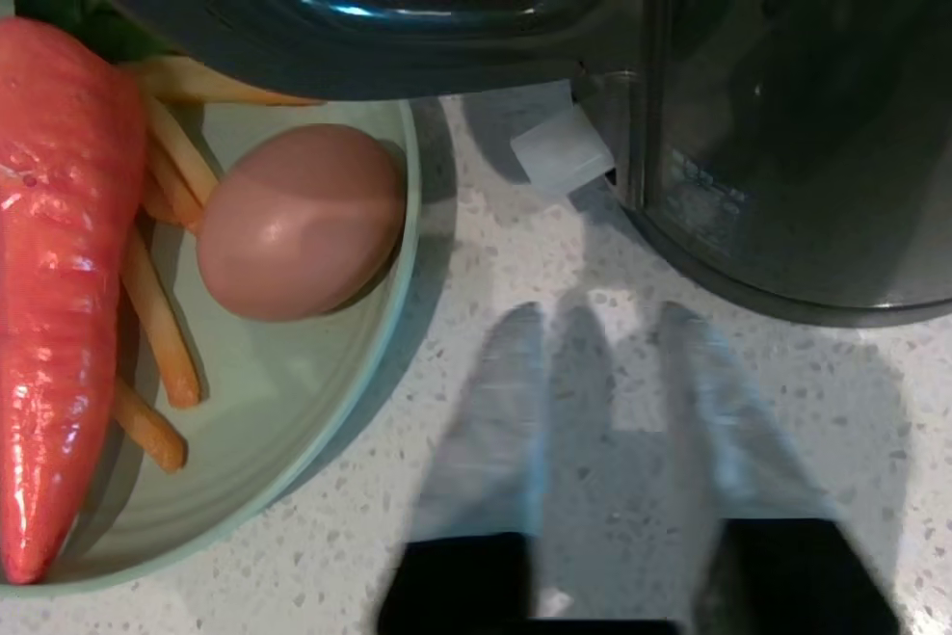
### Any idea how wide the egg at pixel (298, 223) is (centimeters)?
5.4

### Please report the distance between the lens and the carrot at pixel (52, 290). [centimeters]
16.7

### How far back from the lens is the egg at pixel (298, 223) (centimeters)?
16.0

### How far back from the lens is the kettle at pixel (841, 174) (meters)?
0.102

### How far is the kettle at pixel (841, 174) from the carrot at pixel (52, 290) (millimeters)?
193

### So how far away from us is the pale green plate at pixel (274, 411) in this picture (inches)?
7.3

